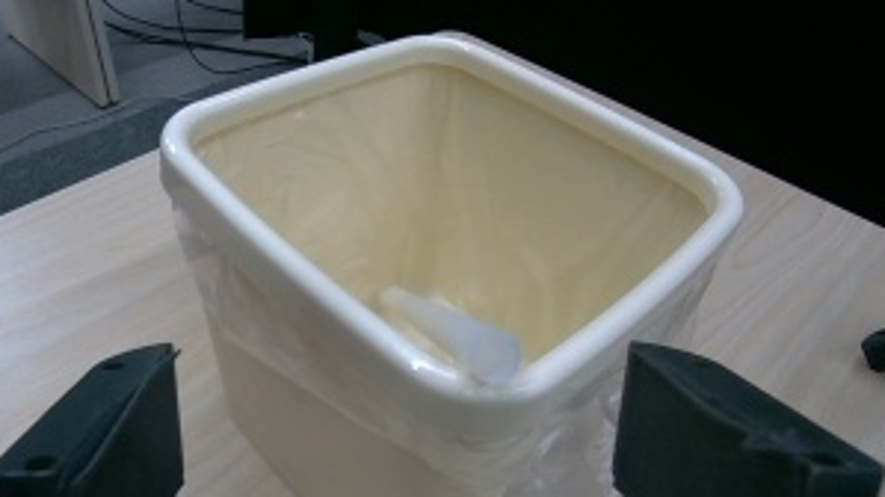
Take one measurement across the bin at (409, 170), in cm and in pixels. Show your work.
Real span ≈ 20.4 cm
Edges: (219, 366), (742, 212)
Span in pixels = √((742 − 219)² + (366 − 212)²) = 545 px
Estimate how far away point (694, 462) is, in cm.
8.0
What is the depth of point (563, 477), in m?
0.21
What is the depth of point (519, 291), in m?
0.32
